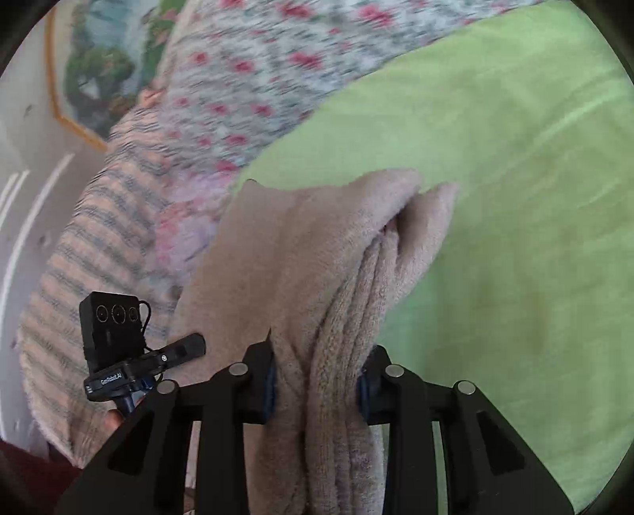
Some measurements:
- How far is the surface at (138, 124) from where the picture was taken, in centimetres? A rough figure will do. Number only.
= 57
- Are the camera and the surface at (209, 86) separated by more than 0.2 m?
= Yes
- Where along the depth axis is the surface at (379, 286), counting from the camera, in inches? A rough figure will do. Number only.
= 4
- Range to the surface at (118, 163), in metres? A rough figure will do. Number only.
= 0.54
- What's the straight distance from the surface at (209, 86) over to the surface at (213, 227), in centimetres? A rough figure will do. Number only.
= 38
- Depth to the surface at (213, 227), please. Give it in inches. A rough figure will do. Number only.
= 25
